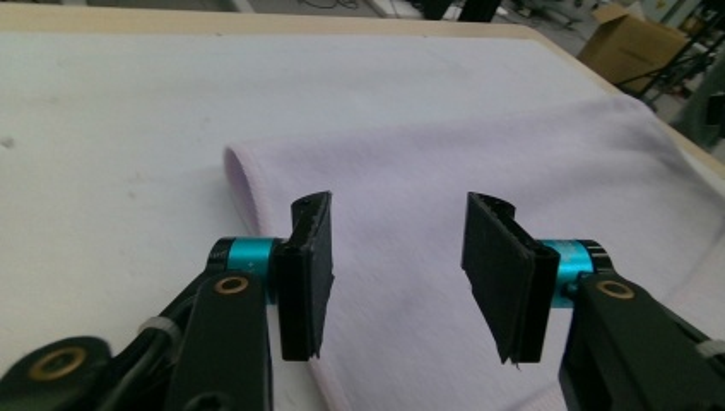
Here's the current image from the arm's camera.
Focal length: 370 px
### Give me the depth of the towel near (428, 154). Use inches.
Approximately 9.3 inches.

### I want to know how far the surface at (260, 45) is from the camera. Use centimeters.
Approximately 27.1 centimeters.

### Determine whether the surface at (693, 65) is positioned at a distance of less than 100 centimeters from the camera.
no

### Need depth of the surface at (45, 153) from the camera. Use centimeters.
Depth: 16.2 centimeters.

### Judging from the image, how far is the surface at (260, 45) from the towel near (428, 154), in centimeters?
About 14.9 centimeters, straight-line.

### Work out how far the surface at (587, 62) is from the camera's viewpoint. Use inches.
Looks like 95.0 inches.

